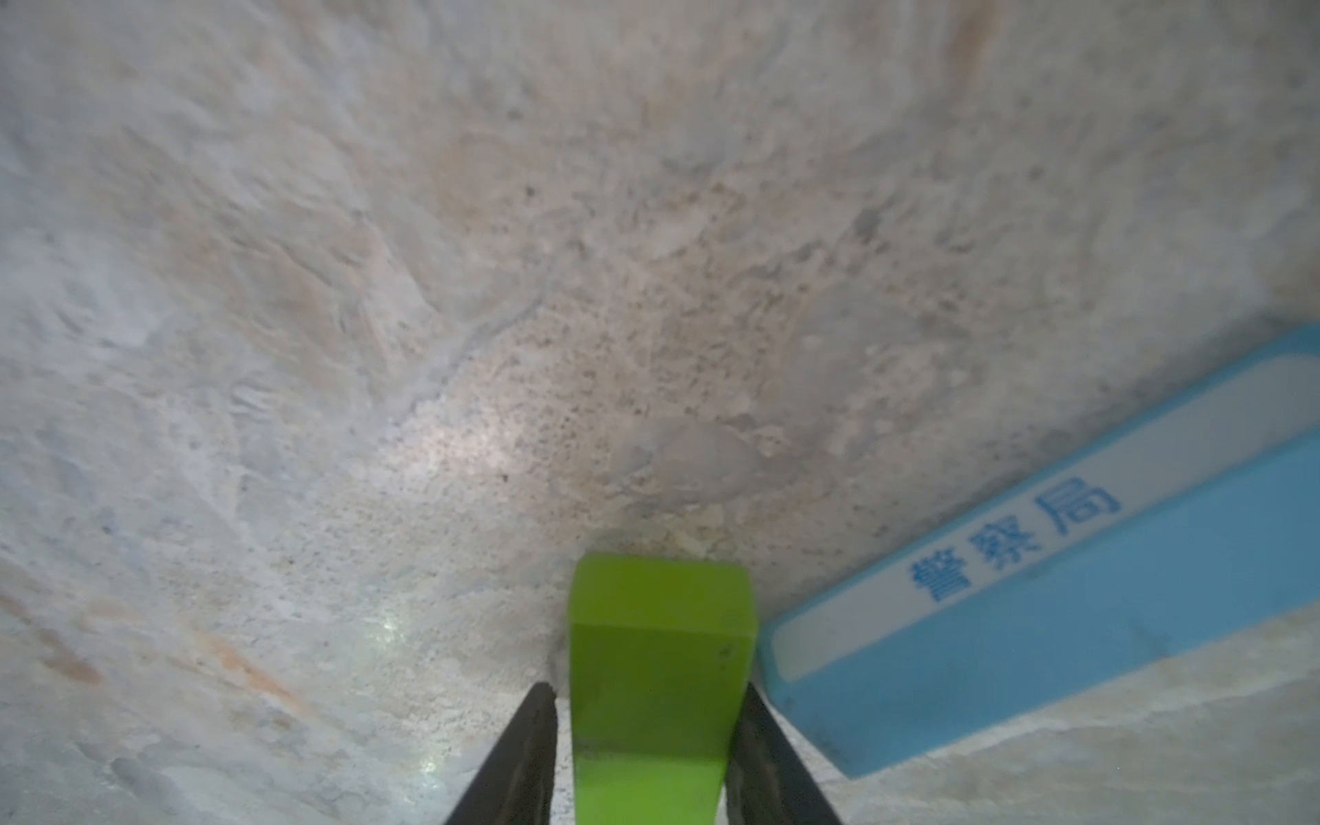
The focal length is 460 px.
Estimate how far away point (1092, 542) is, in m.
0.060
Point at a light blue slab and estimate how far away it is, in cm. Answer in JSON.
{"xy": [1148, 548], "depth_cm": 6.0}
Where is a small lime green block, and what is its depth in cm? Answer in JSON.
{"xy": [662, 617], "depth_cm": 7.3}
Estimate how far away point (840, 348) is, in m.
0.066
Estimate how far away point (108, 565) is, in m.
0.093
